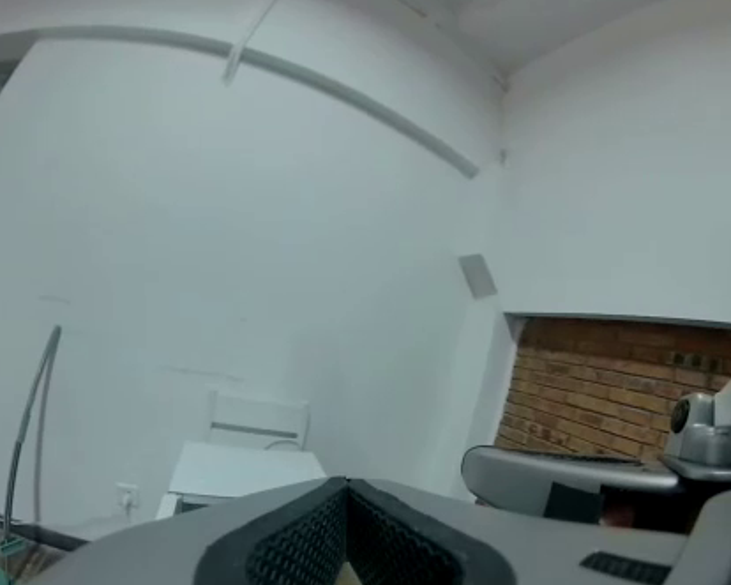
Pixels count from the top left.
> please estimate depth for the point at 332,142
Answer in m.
About 1.041 m from the camera.
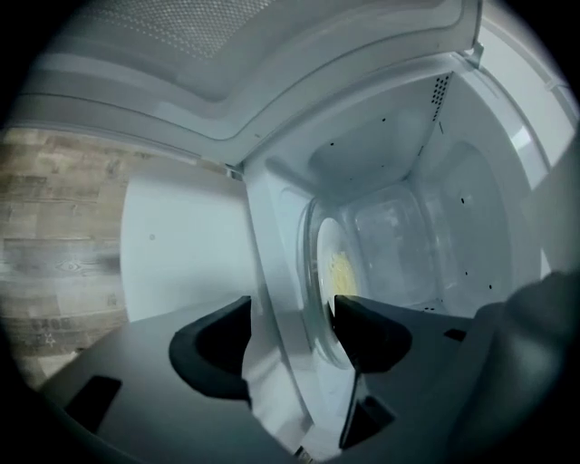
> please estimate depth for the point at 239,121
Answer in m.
About 0.088 m from the camera.
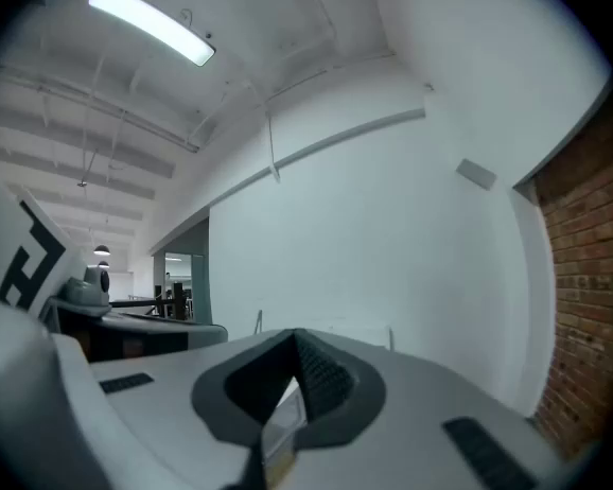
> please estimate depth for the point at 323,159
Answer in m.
About 1.122 m from the camera.
